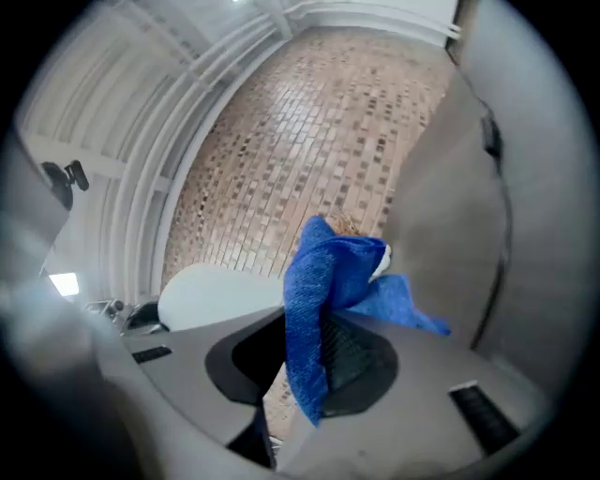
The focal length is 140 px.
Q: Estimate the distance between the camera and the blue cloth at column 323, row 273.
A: Around 10.2 centimetres.
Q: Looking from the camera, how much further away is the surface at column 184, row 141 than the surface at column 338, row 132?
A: Around 49.6 centimetres.
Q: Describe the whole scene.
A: A fisheye view shows a gripper with dark jaws and a blue cloth draped over it. Behind it are a tan and brown brick-patterned surface, a pale rounded object and a smooth grey surface with a dark cord on the right. White beams or panels run along the left side.
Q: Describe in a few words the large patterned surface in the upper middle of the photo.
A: Tan and brown brick-like tiles
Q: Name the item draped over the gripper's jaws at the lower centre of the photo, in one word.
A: Cloth
